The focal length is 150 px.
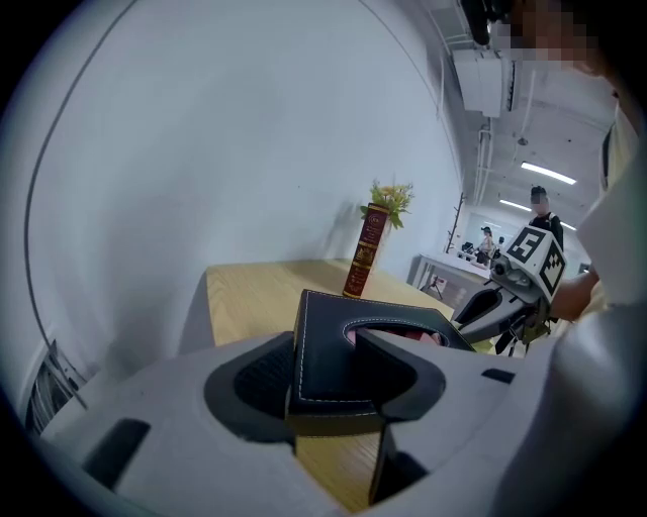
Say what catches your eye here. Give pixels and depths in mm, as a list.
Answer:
- box [340, 348]: 112 mm

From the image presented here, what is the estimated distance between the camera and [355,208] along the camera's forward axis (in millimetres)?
586

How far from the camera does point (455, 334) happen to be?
0.468 ft

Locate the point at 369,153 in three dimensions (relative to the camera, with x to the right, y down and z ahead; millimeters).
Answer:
(183, -417, 527)

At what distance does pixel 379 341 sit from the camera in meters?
0.091

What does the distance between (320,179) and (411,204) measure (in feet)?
2.488

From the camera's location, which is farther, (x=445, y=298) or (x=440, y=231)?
(x=445, y=298)

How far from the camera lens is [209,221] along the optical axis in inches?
11.83

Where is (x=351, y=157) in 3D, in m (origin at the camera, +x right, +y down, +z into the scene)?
(0.099, -0.362, 0.482)

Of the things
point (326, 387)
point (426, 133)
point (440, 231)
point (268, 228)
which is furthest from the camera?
point (440, 231)

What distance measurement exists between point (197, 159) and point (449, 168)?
7.211ft

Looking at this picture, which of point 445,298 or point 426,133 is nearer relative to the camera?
point 426,133

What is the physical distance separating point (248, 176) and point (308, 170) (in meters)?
0.176

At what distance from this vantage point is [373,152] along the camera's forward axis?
0.538 m

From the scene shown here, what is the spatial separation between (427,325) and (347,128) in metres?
0.591

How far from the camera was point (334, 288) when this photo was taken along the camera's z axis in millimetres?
391

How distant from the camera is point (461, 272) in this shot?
105.3cm

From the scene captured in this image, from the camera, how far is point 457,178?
1.751m
